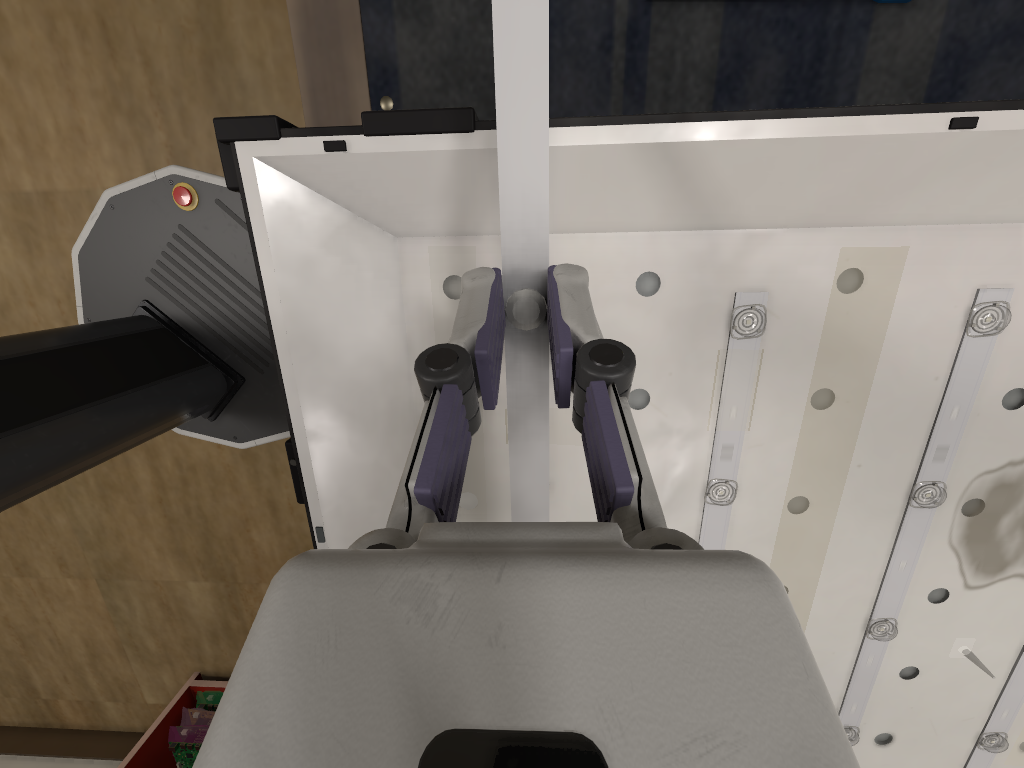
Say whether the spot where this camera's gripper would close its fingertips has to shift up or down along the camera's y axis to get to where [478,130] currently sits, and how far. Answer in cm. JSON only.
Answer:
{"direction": "up", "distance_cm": 8.9}

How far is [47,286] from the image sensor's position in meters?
1.07

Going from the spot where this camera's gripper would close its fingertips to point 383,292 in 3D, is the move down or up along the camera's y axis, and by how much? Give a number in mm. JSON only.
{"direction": "up", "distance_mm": 30}

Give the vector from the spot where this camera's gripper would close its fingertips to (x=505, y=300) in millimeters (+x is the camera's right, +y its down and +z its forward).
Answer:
(-7, -10, 15)

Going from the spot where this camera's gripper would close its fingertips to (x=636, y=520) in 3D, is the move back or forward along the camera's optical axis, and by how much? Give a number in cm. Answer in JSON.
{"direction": "back", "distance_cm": 5.5}

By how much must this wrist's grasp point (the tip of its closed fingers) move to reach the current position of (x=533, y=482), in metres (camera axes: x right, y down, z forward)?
(0.005, 0.064, 0.040)

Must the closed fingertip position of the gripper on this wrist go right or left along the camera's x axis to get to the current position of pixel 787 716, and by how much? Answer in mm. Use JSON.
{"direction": "right", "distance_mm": 24}

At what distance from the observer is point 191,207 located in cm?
74.2

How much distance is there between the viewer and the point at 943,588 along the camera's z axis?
0.900ft

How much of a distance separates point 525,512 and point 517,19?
178mm

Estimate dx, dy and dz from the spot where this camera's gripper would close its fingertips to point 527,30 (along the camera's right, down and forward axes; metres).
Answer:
(0.000, -0.087, -0.012)

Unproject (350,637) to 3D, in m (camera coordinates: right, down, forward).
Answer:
(-0.020, 0.031, 0.049)

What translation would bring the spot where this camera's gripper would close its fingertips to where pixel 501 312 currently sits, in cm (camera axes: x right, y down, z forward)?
(-0.8, -0.3, 0.2)

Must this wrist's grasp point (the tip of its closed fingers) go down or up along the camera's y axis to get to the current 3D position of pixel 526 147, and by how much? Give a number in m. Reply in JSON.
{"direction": "up", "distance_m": 0.057}

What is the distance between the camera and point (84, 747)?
1.57 m

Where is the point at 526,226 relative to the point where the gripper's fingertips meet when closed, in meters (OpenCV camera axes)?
(0.001, -0.034, 0.007)

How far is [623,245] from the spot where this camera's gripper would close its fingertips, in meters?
0.11

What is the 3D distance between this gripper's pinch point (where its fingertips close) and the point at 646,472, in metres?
0.07
